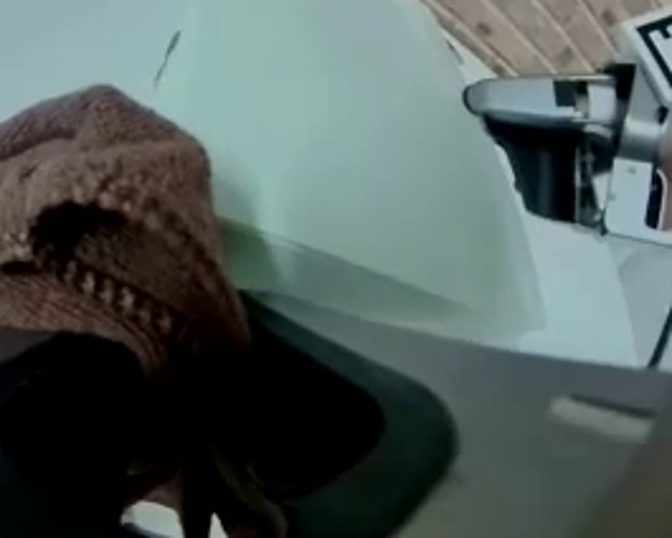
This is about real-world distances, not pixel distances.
Can you estimate how far pixel (x=64, y=1) is from pixel (x=518, y=29)? I'd say 29 in.
How far away from the viewer does pixel (x=24, y=92) sit? It's 5 in away.
Is pixel (x=29, y=46) further away from the camera than pixel (x=538, y=156)? Yes or no? No.
Pixel (x=328, y=338) or pixel (x=528, y=145): which one is nearer the camera? Pixel (x=328, y=338) is the nearer one.
If you measured from the camera, would pixel (x=518, y=29) or pixel (x=64, y=1) be closer? It looks like pixel (x=64, y=1) is nearer.
distance from pixel (x=328, y=338) to pixel (x=538, y=156)? Approximately 12 in.
